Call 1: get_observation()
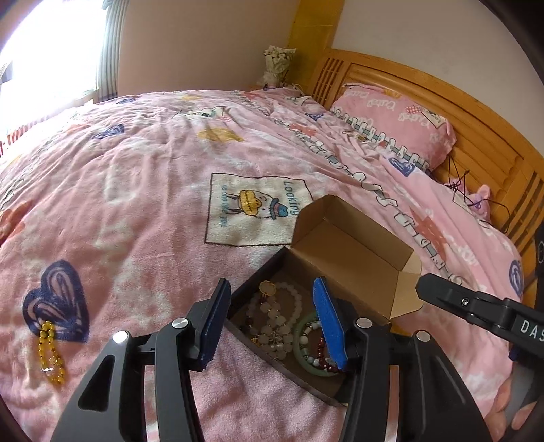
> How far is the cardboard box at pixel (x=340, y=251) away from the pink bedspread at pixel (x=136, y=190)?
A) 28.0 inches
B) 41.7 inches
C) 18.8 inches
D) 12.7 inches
D)
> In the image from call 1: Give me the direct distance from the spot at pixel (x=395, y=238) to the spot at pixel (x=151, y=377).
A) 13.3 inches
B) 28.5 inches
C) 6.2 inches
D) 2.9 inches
A)
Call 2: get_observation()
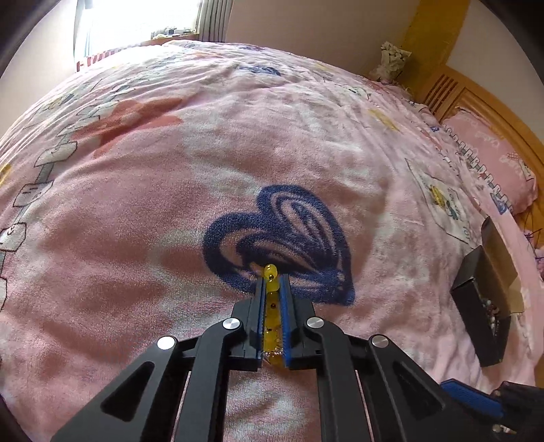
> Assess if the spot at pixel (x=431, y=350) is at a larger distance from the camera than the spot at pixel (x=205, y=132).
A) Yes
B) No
B)
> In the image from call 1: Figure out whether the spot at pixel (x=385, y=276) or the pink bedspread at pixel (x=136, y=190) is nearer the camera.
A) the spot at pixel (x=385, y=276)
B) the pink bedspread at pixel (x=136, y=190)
A)
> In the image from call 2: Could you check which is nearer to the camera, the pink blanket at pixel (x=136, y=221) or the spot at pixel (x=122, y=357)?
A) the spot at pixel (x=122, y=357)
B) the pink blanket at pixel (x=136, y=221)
A)
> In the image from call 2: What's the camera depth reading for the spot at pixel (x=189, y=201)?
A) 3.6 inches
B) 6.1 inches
B)
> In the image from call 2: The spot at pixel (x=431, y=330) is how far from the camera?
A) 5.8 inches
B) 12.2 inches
A)
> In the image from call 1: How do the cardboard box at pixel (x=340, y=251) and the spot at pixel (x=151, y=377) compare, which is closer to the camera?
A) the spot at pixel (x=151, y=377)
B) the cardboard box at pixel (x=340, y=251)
A)
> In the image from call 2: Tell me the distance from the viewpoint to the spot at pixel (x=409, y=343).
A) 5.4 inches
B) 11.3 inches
A)
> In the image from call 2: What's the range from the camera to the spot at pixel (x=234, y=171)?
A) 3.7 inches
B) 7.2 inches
B)
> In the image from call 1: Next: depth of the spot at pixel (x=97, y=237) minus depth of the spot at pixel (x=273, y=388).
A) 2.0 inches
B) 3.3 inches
A)
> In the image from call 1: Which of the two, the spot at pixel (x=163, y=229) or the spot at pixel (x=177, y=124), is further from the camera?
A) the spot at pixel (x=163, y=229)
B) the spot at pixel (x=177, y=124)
B)
